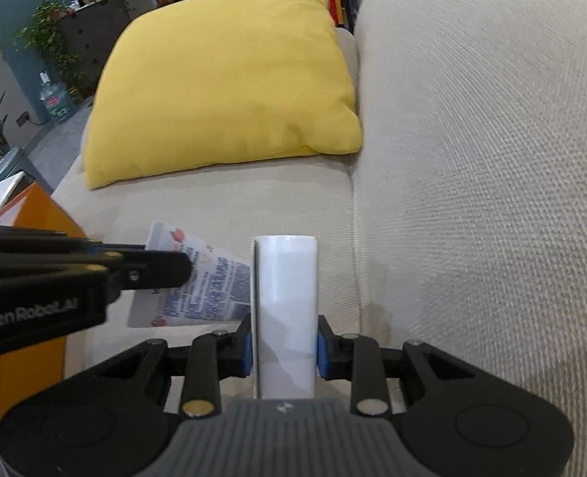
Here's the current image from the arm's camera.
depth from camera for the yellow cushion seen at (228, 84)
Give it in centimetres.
31.0cm
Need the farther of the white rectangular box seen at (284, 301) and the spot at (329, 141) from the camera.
the spot at (329, 141)
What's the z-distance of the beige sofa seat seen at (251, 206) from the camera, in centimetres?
31.0cm
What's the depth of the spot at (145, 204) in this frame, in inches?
13.3in
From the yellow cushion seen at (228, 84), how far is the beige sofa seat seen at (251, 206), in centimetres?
15.1cm
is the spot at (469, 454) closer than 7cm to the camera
yes
